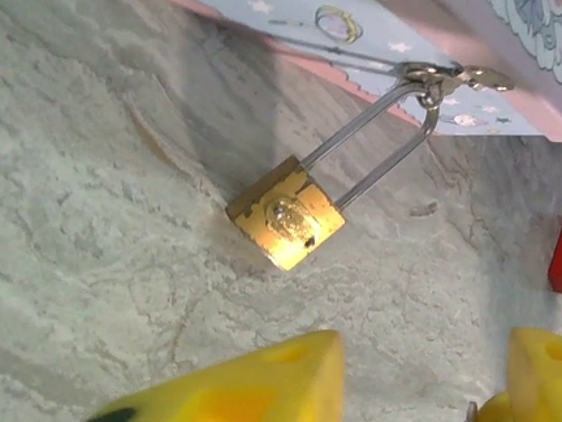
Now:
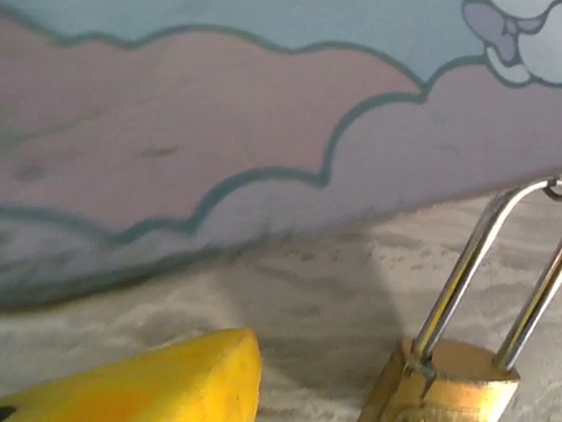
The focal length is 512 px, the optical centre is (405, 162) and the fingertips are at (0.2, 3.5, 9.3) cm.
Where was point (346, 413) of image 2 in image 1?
[218, 200]
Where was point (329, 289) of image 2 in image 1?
[244, 109]
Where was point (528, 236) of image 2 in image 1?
[360, 159]
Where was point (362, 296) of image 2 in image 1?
[260, 128]
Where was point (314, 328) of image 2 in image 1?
[224, 128]
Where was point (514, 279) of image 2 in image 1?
[342, 180]
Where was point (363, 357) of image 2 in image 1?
[244, 169]
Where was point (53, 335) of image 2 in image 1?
[60, 8]
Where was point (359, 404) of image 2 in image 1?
[229, 198]
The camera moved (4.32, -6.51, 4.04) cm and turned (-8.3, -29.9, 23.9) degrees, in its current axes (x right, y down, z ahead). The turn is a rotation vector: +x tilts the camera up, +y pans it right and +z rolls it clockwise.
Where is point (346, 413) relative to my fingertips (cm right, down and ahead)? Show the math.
Same point in image 1: (218, 200)
Lens distortion: small
Corrected for the turn = (218, 200) rotated by (8.3, 29.9, -23.9) degrees = (502, 141)
Shift in y = 141 - 413 = -272 px
Pixels from centre = 141 - 162 = -21 px
Depth = (focal length · move down - pixels from centre · move ahead) / shift = (512 · (-6.51) - (-21) · 4.04) / (-272) = (-3333.12 - (-84.84)) / (-272) = -3248.28 / (-272) = 11.9 cm
Right of the camera = (x - centre x) · depth / focal length = (346 - 405) · 11.9 / 512 = -1.4 cm
Down from the camera = (y - centre y) · depth / focal length = (413 - 162) · 11.9 / 512 = 5.8 cm
Offset = (right, down, depth) - fingertips = (-1.4, 5.8, 11.9) - (0.2, 3.5, 9.3) = (-1.6, 2.3, 2.6) cm
Would closing now pinch that exact spot? no
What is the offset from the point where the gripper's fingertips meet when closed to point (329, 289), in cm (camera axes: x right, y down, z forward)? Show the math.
Same point in image 1: (244, 109)
Lens distortion: small
Corrected for the turn = (244, 109) rotated by (8.3, 29.9, -23.9) degrees = (487, 50)
Shift in y = 50 - 289 = -239 px
Pixels from centre = 50 - 162 = -112 px
Depth = (focal length · move down - pixels from centre · move ahead) / shift = (512 · (-6.51) - (-112) · 4.04) / (-239) = (-3333.12 - (-452.48)) / (-239) = -2880.64 / (-239) = 12.1 cm
Right of the camera = (x - centre x) · depth / focal length = (329 - 405) · 12.1 / 512 = -1.8 cm
Down from the camera = (y - centre y) · depth / focal length = (289 - 162) · 12.1 / 512 = 3.0 cm
Offset = (right, down, depth) - fingertips = (-1.8, 3.0, 12.1) - (0.2, 3.5, 9.3) = (-2.0, -0.5, 2.8) cm
Would closing now pinch that exact spot? no
